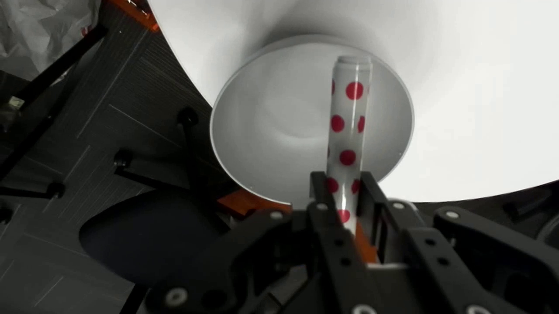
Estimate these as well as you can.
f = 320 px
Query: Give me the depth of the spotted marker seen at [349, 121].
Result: 148 millimetres
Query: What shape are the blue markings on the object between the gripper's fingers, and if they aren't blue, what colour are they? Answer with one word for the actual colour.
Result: Red
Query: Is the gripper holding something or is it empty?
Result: Holding something
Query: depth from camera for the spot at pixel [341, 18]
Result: 276 millimetres
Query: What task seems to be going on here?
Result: The gripper seems to be moving a spotted, pen-like object into or out of a round white container.
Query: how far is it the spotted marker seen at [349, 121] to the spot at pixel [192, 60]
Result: 198 millimetres
